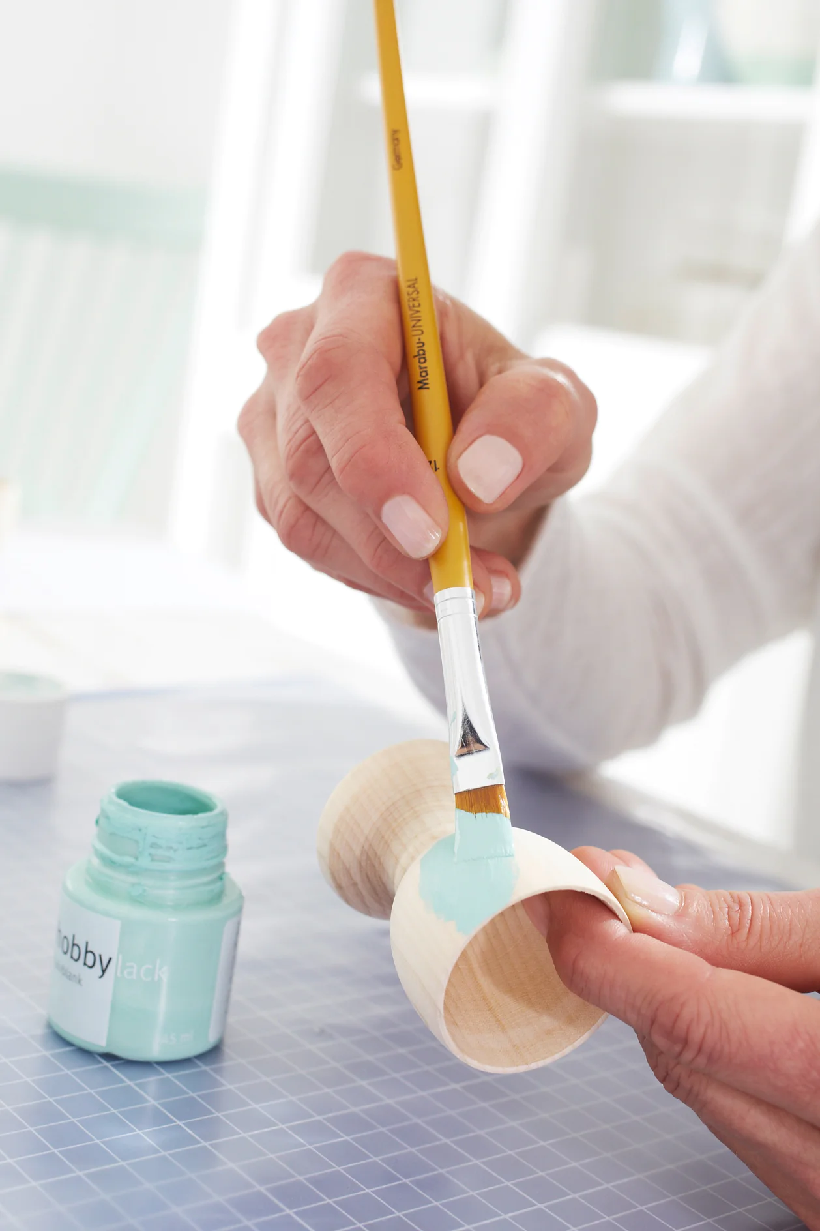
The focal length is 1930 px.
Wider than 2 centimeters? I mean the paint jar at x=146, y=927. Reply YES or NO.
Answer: YES
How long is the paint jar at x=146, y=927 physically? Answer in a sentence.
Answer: The physical length of the paint jar at x=146, y=927 comes to roughly 5.7 centimeters.
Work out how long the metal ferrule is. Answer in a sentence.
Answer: At its longest, the metal ferrule measures roughly 3.9 centimeters.
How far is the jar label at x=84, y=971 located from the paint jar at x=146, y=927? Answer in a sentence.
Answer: The actual distance between the jar label at x=84, y=971 and the paint jar at x=146, y=927 is close to 1.7 centimeters.
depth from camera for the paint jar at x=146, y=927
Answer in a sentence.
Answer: The camera is separated from the paint jar at x=146, y=927 by 39.2 centimeters.
